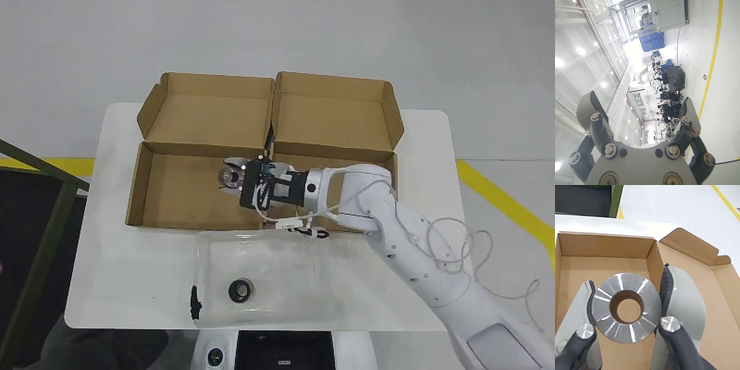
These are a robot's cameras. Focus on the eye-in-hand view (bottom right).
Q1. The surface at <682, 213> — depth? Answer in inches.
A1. I'd say 73.5 in.

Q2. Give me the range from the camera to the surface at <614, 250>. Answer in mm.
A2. Somewhere near 449 mm.

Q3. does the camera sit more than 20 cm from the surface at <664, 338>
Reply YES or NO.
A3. NO

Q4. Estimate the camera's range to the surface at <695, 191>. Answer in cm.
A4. It's 226.1 cm away.

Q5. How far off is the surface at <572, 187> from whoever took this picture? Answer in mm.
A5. About 909 mm from the camera.

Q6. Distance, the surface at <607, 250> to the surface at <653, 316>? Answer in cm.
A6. Looks like 35.7 cm.

